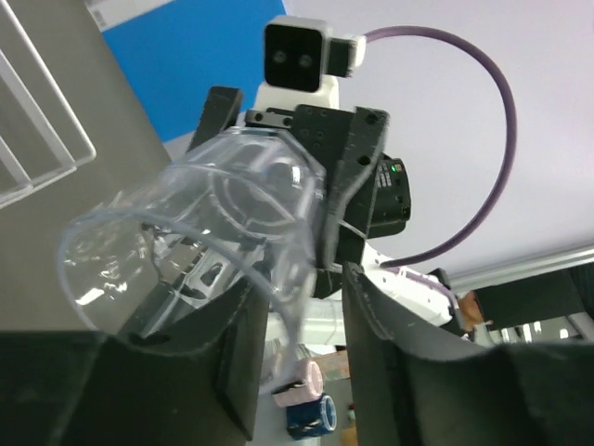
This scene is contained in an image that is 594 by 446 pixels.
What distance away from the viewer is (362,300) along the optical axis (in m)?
0.100

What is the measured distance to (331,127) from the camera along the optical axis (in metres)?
0.230

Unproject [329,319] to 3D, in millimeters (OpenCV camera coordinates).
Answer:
(37, 129, 490)

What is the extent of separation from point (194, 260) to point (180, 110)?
58.4cm

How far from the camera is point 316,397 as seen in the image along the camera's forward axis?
2.484ft

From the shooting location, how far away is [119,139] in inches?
22.05

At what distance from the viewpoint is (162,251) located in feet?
0.433

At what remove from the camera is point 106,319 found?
0.396 ft

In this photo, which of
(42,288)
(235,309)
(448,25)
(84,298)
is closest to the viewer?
(235,309)

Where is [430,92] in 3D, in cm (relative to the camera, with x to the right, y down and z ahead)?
(22.7, -23.2, 63.8)

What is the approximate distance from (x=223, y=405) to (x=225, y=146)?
0.309 feet

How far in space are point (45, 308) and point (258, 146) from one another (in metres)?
0.364

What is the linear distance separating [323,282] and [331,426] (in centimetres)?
59.2

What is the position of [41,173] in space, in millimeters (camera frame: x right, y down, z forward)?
(-302, -58, 415)

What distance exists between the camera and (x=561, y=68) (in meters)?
0.602

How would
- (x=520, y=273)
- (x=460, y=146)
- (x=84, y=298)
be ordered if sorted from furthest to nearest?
(x=520, y=273) > (x=460, y=146) > (x=84, y=298)

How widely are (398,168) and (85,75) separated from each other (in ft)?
1.617

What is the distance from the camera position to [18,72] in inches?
16.76

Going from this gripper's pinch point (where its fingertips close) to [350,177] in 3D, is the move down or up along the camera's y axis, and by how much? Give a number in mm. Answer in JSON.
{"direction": "up", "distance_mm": 43}

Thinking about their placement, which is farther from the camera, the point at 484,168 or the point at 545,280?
the point at 545,280

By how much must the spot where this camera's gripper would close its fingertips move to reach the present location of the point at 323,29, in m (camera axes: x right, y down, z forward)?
(0.013, -0.141, 0.078)

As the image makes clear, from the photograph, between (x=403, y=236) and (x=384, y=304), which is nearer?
(x=384, y=304)

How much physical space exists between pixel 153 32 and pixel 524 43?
0.615 metres

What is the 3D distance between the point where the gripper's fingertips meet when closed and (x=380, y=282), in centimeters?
27.4

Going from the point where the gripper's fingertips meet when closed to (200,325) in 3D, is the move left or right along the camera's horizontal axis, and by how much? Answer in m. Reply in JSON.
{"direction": "left", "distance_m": 0.024}

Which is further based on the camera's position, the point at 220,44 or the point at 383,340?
the point at 220,44

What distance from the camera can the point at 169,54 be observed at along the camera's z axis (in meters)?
0.610
